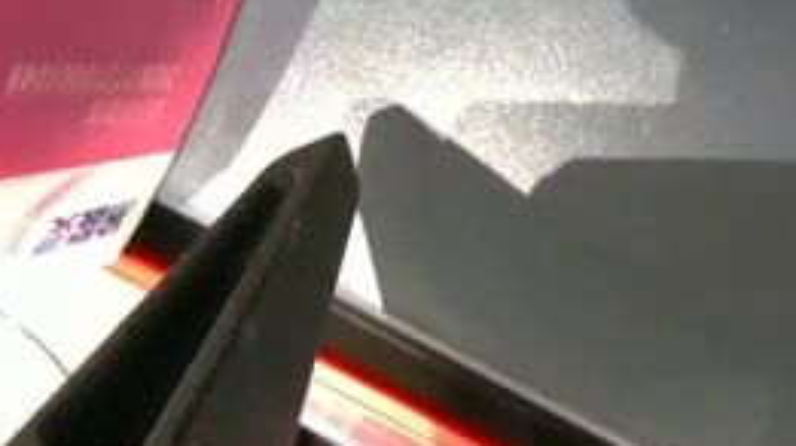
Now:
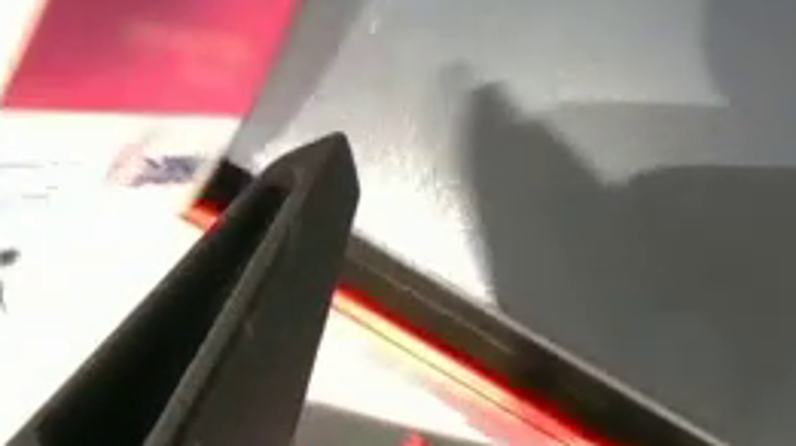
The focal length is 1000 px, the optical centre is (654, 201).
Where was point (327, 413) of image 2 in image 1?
hidden
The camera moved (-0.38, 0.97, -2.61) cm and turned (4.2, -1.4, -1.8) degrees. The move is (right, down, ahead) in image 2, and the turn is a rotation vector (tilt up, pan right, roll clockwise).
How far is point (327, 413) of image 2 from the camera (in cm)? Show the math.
Same point in image 1: hidden, so can't triangulate
Estimated depth: about 83.0 cm
